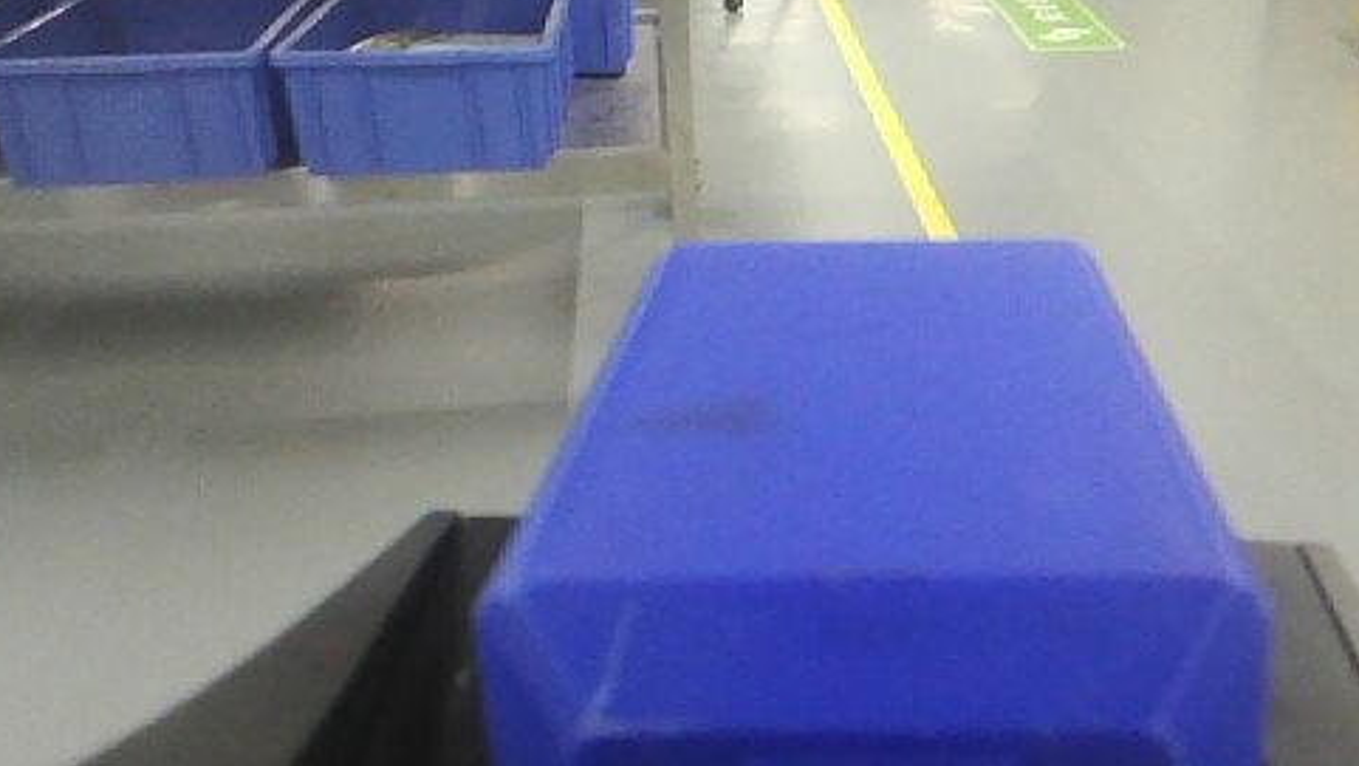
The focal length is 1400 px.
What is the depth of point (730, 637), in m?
0.075
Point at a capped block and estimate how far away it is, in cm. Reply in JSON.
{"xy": [868, 473], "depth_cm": 8.9}
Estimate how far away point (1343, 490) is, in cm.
189.9
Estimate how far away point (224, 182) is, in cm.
173.0
